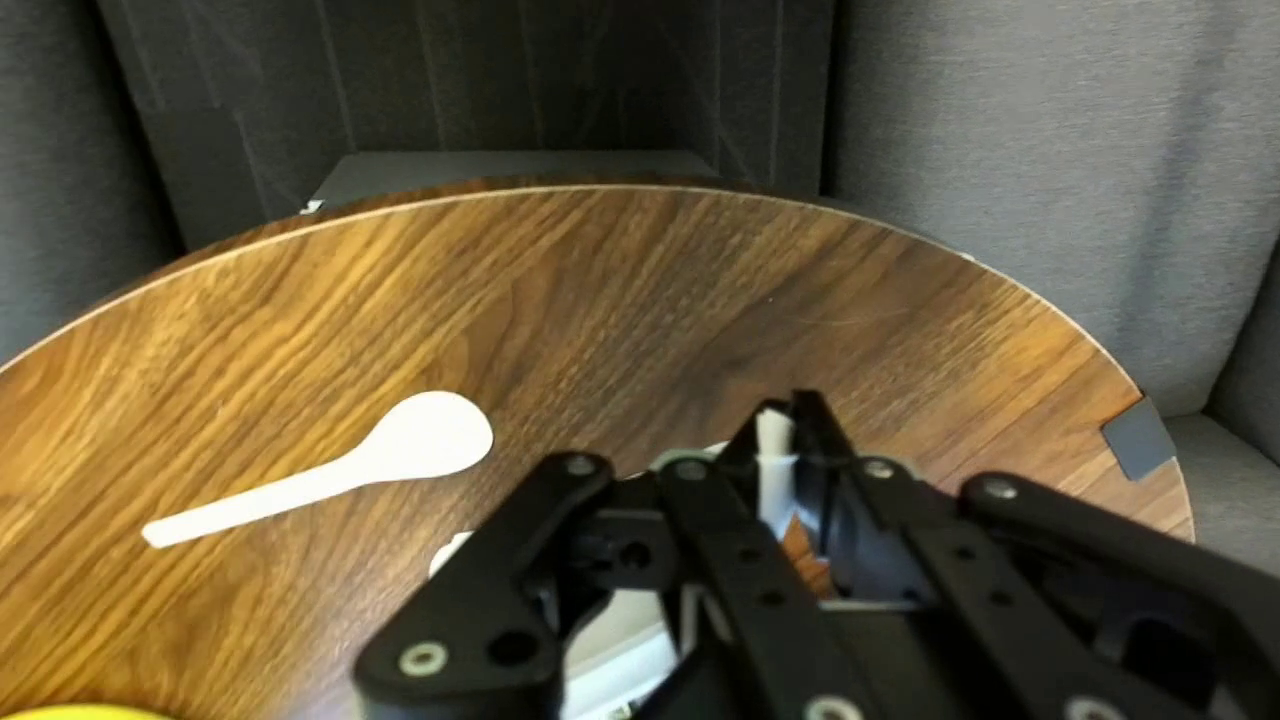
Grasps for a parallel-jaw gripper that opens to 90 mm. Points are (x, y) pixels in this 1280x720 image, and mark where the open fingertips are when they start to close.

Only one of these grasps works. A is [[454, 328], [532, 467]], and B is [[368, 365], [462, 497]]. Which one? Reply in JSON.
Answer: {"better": "B", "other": "slips"}

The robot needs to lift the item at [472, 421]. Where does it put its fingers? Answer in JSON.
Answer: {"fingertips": [[409, 367], [441, 488]]}

